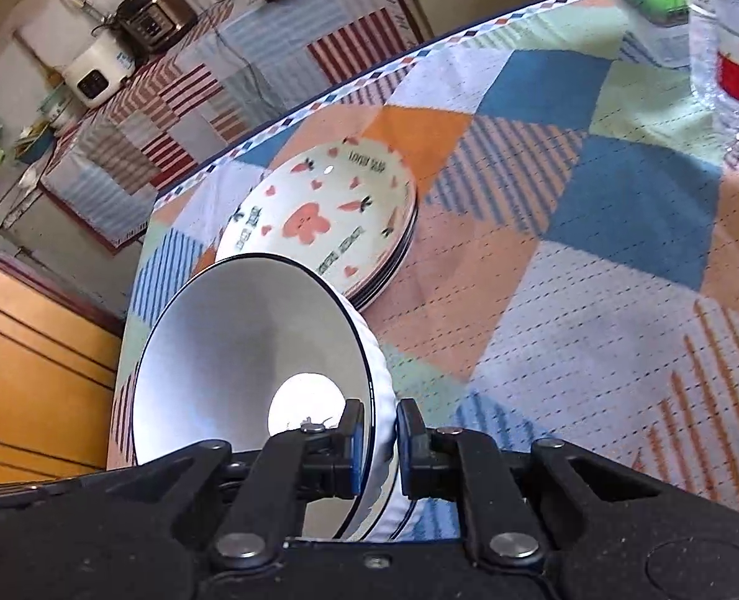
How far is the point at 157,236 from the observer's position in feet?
2.024

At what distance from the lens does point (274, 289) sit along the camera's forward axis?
0.561ft

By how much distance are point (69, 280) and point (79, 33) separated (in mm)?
1064

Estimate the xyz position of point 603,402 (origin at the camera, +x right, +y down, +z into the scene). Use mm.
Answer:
(142, 62, 251)

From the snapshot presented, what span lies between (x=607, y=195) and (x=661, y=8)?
7.82 inches

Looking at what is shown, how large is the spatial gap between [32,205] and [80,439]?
1.351 m

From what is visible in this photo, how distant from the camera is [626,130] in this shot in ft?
1.099

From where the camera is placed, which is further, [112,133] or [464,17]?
[112,133]

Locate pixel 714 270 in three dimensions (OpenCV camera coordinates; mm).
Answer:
(231, -21, 248)

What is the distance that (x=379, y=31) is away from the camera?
45.06 inches

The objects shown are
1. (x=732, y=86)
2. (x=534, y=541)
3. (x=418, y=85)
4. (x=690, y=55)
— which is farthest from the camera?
(x=418, y=85)

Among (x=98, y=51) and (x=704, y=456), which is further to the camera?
(x=98, y=51)

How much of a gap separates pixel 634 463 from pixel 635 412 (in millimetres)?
31

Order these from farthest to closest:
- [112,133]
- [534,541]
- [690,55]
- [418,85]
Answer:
[112,133], [418,85], [690,55], [534,541]

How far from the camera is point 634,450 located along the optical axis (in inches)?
8.94

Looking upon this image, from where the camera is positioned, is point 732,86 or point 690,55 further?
point 690,55

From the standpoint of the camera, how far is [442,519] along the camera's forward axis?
261mm

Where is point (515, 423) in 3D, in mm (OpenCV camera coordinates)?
(91, 77, 273)

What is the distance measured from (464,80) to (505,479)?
0.487 metres

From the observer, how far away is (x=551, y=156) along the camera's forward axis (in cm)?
36.2

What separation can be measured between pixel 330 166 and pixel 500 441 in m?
0.297

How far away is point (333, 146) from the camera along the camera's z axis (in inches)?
16.86

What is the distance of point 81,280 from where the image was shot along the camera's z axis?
5.795 feet
